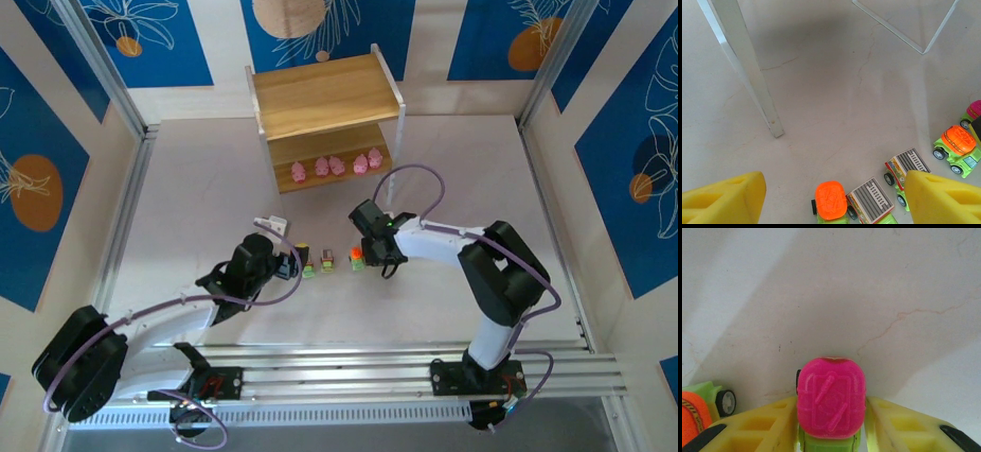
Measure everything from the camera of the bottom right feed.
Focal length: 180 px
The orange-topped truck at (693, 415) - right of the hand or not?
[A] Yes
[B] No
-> [B] No
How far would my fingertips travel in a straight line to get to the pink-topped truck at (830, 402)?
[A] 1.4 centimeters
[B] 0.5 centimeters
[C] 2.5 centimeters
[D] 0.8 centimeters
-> [C] 2.5 centimeters
